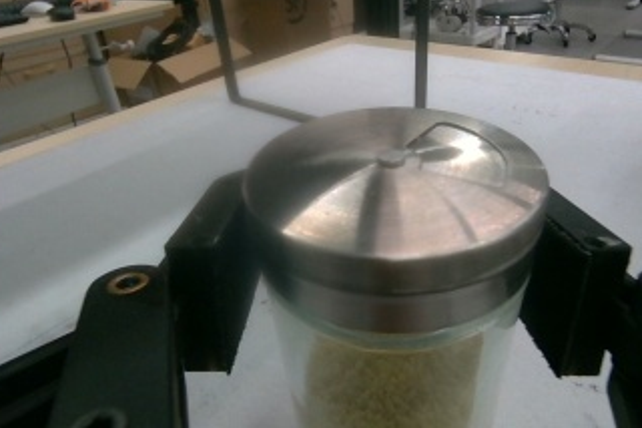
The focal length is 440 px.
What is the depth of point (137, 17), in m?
1.242
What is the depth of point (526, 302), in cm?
8.7
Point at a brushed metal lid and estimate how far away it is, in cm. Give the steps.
Location: (394, 193)
Edge pixels: (249, 220), (542, 220)
Size in pixels = 542 - 249 = 293 px
Real size ≈ 4.5 cm
Distance from the camera = focal length * real size / size in pixels = 440 * 4.5 / 293 = 6.8 cm
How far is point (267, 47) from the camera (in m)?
2.650
